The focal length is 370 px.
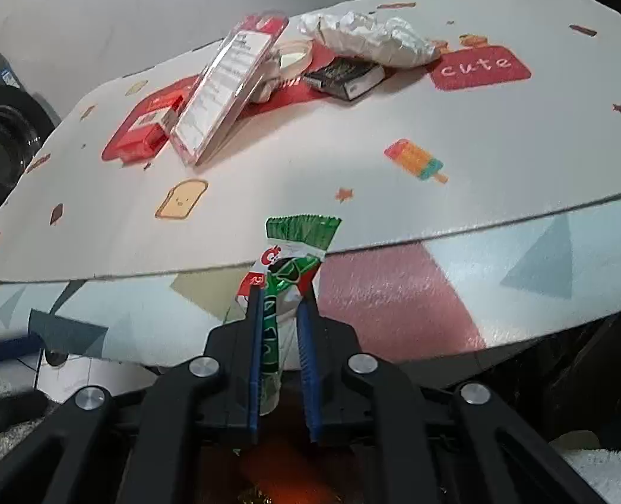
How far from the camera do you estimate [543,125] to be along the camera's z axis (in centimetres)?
21.2

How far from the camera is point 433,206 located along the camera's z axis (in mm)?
205

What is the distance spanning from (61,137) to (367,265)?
610 millimetres

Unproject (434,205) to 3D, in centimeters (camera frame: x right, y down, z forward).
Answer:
(7.3, -2.6, 20.6)

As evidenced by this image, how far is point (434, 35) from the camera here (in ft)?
1.115

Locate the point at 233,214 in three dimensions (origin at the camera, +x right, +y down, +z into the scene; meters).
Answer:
(-0.055, -0.026, 0.255)

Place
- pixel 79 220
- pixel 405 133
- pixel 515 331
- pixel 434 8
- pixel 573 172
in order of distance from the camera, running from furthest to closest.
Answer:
pixel 434 8, pixel 79 220, pixel 405 133, pixel 573 172, pixel 515 331

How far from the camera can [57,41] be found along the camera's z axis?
3.036 feet

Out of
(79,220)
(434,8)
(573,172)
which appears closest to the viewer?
(573,172)

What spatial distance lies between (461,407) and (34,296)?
1.181 ft

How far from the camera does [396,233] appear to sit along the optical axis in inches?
7.98

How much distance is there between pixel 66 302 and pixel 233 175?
0.596 feet

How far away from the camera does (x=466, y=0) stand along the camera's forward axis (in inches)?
15.13

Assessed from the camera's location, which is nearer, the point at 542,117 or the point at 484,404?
the point at 484,404

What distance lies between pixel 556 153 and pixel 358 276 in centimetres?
15.5

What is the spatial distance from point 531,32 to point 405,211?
291mm

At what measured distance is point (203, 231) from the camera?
25.5cm

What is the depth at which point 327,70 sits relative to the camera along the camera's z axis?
0.319m

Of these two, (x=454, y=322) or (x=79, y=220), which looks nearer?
(x=454, y=322)

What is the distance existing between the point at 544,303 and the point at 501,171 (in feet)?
0.292

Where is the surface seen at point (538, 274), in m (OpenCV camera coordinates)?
(0.118, 0.015, 0.163)

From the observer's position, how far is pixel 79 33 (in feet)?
3.070

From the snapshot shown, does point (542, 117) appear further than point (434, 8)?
No
